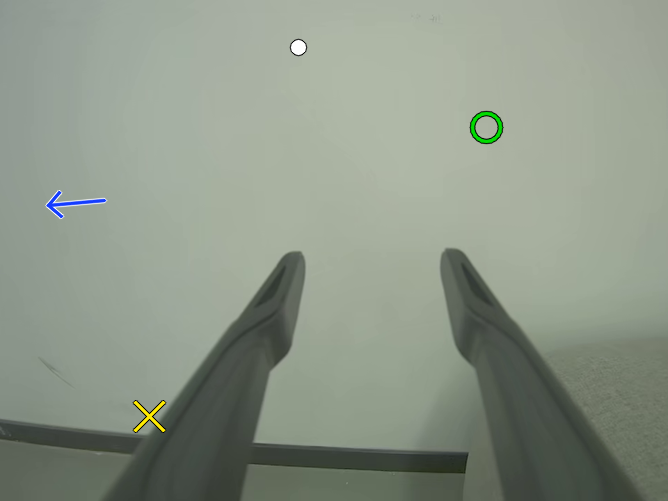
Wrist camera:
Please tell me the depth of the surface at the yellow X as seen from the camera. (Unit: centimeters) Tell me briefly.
The depth is 51.3 cm.
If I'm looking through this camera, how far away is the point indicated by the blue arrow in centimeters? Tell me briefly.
About 37.2 cm.
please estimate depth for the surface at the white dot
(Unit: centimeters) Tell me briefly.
The surface at the white dot sits about 27.6 cm away.
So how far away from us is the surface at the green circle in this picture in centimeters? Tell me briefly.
It's about 28.5 cm away.
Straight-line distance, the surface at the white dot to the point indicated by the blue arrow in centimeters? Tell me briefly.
Somewhere around 31.1 cm.
